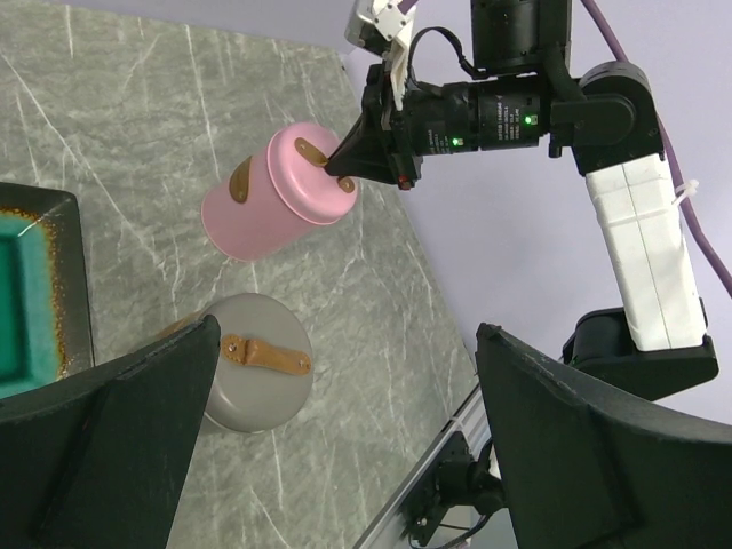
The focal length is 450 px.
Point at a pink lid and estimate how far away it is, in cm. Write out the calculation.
Pixel: (311, 193)
Edges: (292, 125), (329, 223)
Size in the image = √((329 − 292)² + (223 − 125)²) = 105 px
Actual size ≈ 10.5 cm
Depth = focal length × actual size / size in the image = 450 × 10.5 / 105 = 45.0 cm
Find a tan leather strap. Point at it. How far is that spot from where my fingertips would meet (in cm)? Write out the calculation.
Where the fingertips would meet: at (346, 330), depth ≈ 14.9 cm
Tan leather strap: at (240, 177), depth ≈ 47.7 cm
Ahead = object depth − fingertip depth = 47.7 − 14.9 = 32.8 cm
Right of the fingertips ≈ -12.6 cm
Down from the fingertips ≈ -12.4 cm
Total distance = √(ahead² + right² + down²) = √(32.8² + (-12.6)² + (-12.4)²) = 37.3 cm
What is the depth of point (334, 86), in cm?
81.5
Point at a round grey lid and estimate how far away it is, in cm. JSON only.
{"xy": [253, 399], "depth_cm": 32.3}
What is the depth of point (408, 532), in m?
0.623
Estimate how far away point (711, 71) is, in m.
0.610
